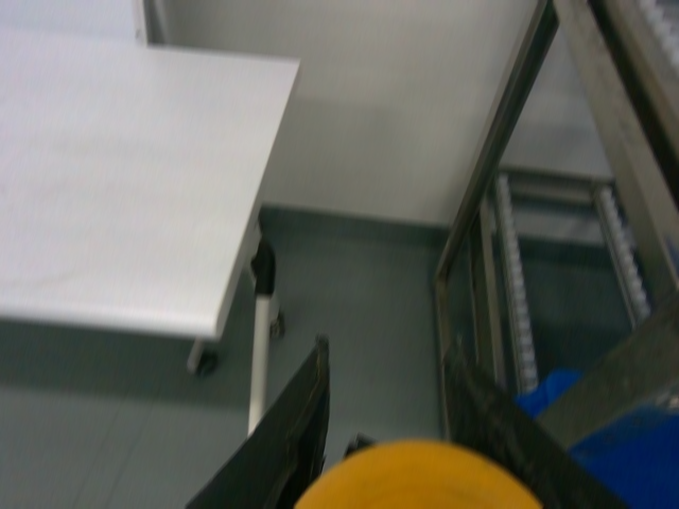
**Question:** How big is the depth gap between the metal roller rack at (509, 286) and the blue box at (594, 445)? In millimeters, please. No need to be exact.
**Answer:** 532 mm.

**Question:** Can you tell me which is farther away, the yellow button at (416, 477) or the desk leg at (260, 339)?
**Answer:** The desk leg.

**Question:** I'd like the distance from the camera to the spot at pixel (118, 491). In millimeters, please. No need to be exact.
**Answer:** 898 mm.

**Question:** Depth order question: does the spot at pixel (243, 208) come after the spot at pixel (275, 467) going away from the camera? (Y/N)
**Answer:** Y.

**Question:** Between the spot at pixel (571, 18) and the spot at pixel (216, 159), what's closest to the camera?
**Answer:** The spot at pixel (216, 159).

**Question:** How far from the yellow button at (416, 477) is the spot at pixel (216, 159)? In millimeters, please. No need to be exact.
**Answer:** 476 mm.

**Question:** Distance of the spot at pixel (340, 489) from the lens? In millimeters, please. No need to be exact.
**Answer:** 62 mm.

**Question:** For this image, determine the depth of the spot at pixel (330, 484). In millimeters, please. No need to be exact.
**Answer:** 64 mm.

